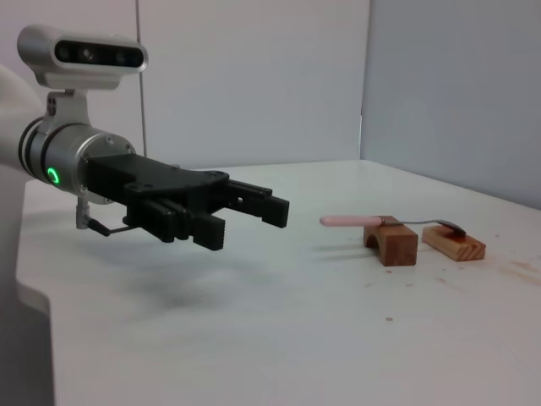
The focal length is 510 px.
Relative to the camera, the spot at (86, 68) sits at a depth of thirty-six centimetres.
The spot at (117, 31) is at a depth of seventy-seven centimetres.
The distance from the camera to the spot at (157, 153) comes out to eighty-four centimetres.
A straight line from the spot at (484, 322) to the spot at (145, 100) would be sixty-two centimetres long.
The estimated distance from the spot at (394, 147) to the spot at (157, 153) is forty-one centimetres.
Along the camera's viewing axis, the spot at (464, 361) is thirty-one centimetres out.
